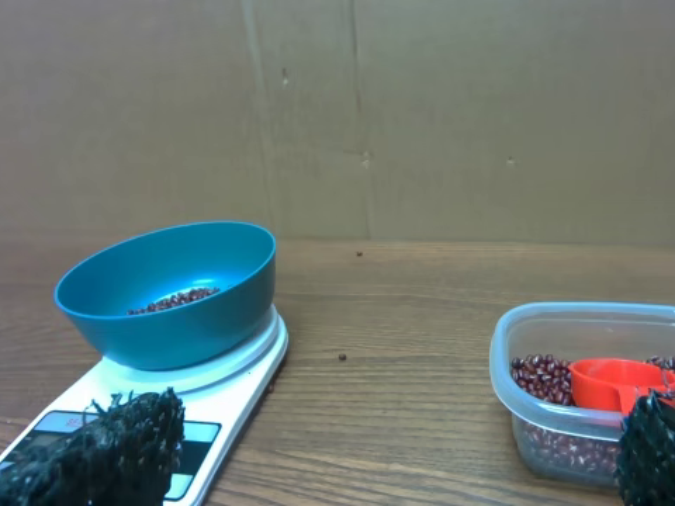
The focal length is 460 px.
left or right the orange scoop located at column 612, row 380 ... right
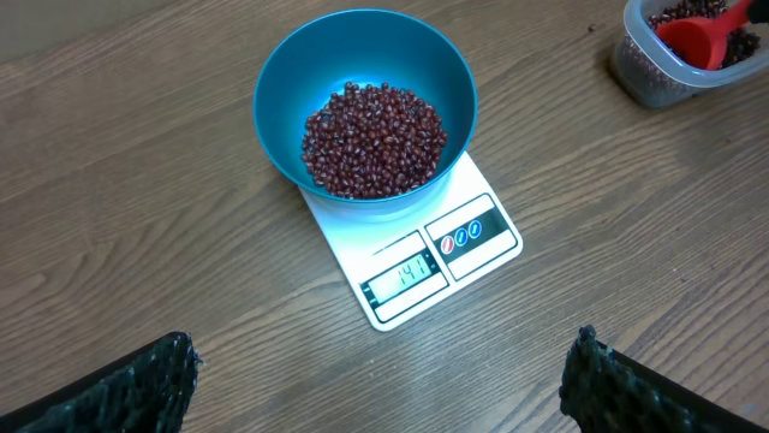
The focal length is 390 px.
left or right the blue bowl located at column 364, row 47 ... left
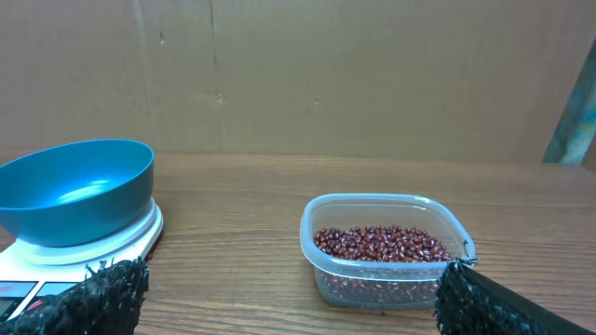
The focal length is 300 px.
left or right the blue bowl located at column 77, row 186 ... left
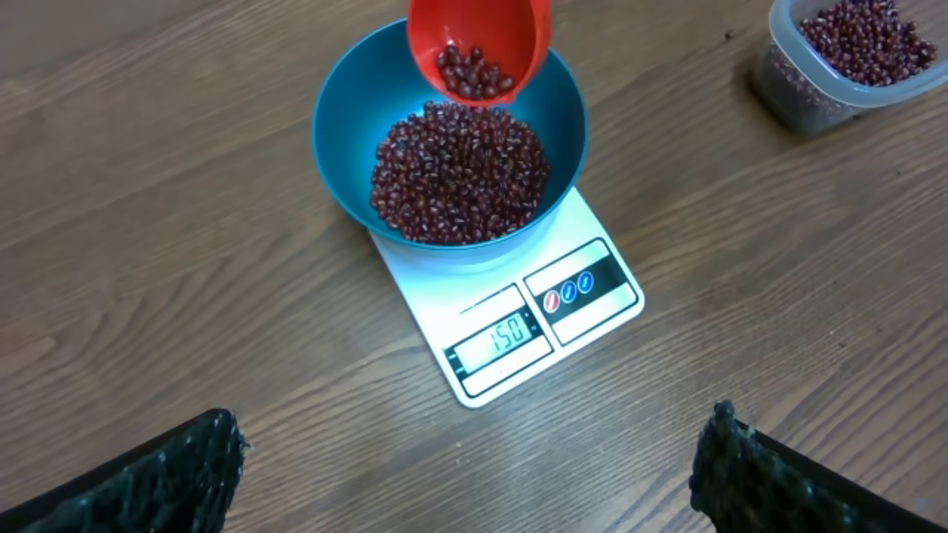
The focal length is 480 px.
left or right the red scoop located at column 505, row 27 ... right
